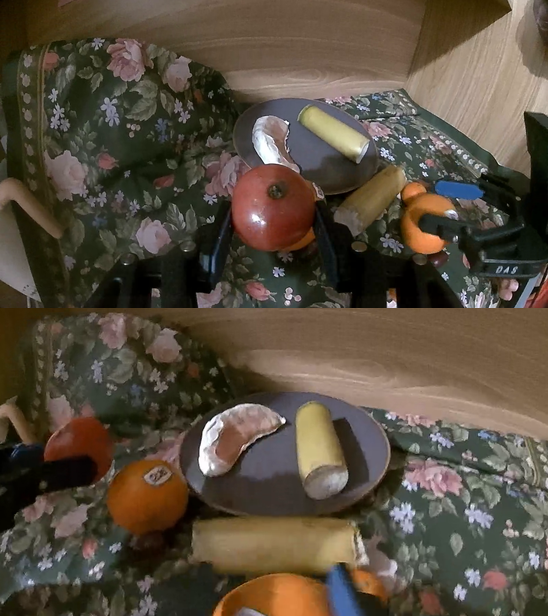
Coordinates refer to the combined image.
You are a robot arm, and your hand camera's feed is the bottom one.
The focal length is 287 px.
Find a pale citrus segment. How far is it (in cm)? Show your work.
Position in the image: (233, 437)
Edges: (217, 414), (246, 449)
Size in the image = sqrt((246 - 217)^2 + (449 - 414)^2) = 45 px
True size: about 4.5 cm
Distance from the camera = focal length * true size / size in the image = 287 * 4.5 / 45 = 28.7 cm
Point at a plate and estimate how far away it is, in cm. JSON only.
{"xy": [270, 486], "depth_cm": 23.5}
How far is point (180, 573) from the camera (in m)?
0.189
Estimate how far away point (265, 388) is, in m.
0.365
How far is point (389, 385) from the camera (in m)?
0.302
